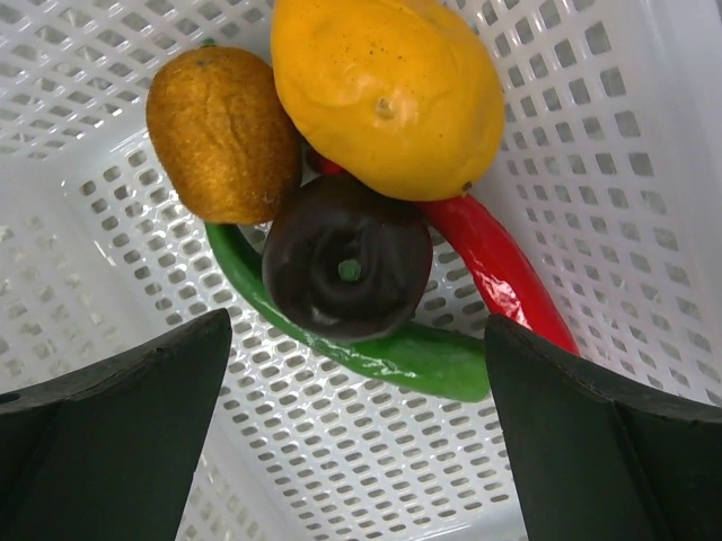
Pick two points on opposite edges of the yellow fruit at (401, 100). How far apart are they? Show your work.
Real size ~ 7.1 cm
Opposite edges: (281, 100), (502, 100)
Apparent size = 502 - 281 = 221 px
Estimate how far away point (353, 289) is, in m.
0.151
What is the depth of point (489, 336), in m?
0.142
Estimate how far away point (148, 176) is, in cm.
20.7
